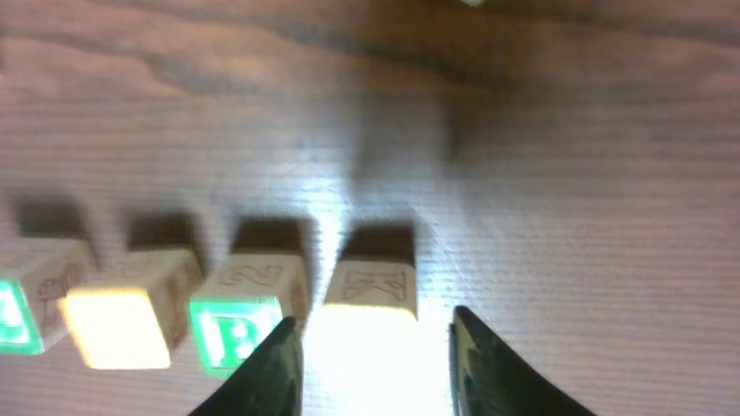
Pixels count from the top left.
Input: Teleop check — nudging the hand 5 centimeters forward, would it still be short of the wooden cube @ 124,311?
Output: No
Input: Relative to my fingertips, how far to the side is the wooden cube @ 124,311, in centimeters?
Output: Around 7.7 centimeters left.
